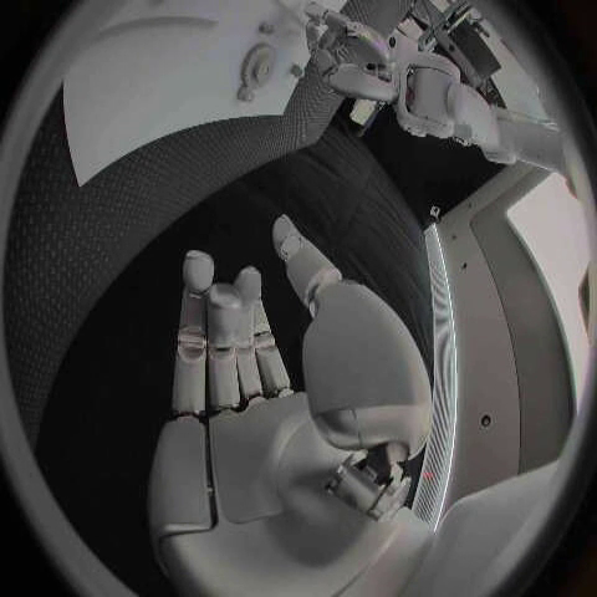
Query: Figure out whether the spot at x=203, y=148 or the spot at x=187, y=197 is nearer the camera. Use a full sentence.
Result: Between the spot at x=187, y=197 and the spot at x=203, y=148, the lens is nearest to the spot at x=203, y=148.
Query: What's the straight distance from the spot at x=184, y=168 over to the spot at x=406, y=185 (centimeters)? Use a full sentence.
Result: The distance of the spot at x=184, y=168 from the spot at x=406, y=185 is about 337.4 centimeters.
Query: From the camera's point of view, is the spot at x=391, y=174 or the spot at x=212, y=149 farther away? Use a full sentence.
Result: Seen from the camera, of the spot at x=212, y=149 and the spot at x=391, y=174 the further one is the spot at x=391, y=174.
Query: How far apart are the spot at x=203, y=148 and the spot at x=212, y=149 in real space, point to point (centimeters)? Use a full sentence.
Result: The 3D distance between the spot at x=203, y=148 and the spot at x=212, y=149 comes to 2.2 centimeters.
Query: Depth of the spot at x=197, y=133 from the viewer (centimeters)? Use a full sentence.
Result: The depth of the spot at x=197, y=133 is 16.8 centimeters.
